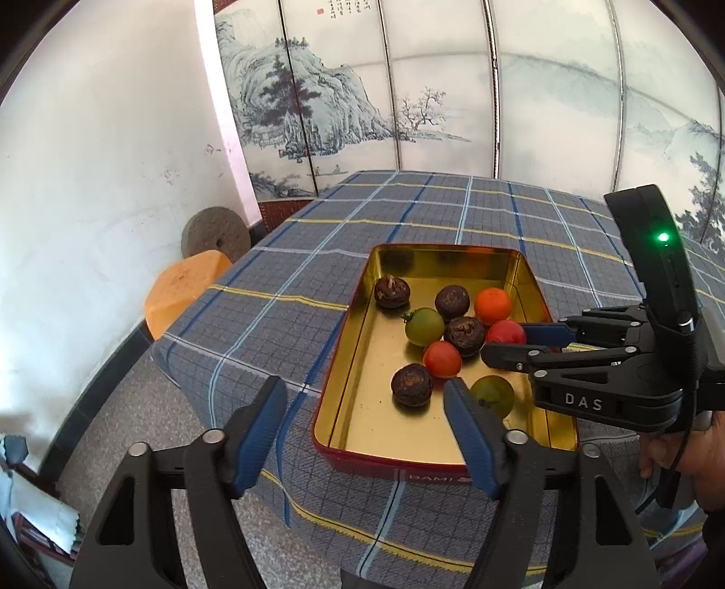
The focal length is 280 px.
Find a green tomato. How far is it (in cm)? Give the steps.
Location: (424, 324)
Endpoints: (406, 333), (442, 319)
Size in the image = √((442 - 406)² + (333 - 319)²) = 39 px
Physical size ≈ 3.5 cm
Depth = focal length × physical size / size in the image = 280 × 3.5 / 39 = 25.1 cm
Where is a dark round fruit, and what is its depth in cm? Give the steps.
Location: (411, 385)
Endpoints: (412, 363), (412, 406)
Size in the image = 406 - 363 = 43 px
Physical size ≈ 3.4 cm
Depth = focal length × physical size / size in the image = 280 × 3.4 / 43 = 22.1 cm
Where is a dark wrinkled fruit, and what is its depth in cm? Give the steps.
Location: (391, 291)
Endpoints: (373, 288), (409, 297)
Size in the image = √((409 - 373)² + (297 - 288)²) = 37 px
Physical size ≈ 3.9 cm
Depth = focal length × physical size / size in the image = 280 × 3.9 / 37 = 29.5 cm
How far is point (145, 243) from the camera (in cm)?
110.8
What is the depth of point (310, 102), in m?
1.10
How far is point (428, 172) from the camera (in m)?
0.69
